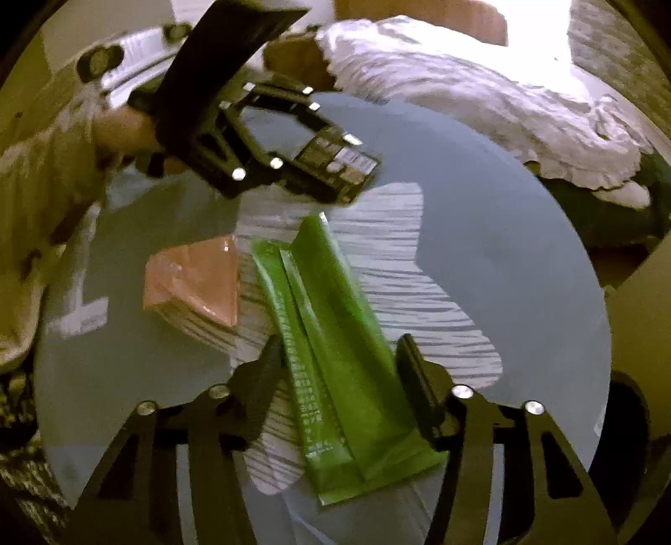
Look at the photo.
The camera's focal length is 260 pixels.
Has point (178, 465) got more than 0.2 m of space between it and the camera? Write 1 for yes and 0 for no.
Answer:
0
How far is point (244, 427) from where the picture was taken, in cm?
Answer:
6.4 cm
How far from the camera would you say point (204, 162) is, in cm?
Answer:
12.8 cm
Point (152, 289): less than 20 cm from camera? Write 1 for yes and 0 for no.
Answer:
1
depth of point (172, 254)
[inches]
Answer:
5.6 in
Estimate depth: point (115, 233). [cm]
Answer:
19.7 cm
